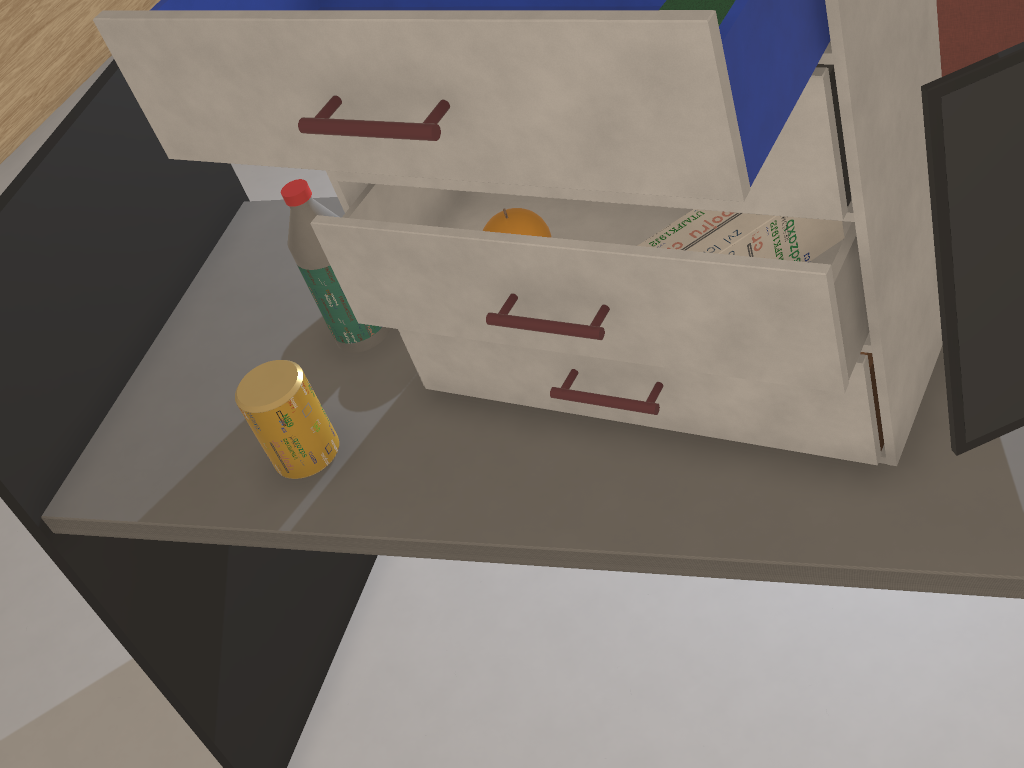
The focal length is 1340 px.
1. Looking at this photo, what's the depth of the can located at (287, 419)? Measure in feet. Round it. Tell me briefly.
Approximately 4 feet.
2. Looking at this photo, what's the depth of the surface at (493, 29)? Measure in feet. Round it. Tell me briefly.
Approximately 3 feet.
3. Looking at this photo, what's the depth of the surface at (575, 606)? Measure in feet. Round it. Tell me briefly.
Approximately 7 feet.
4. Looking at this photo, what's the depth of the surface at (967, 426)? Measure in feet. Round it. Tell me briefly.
Approximately 4 feet.
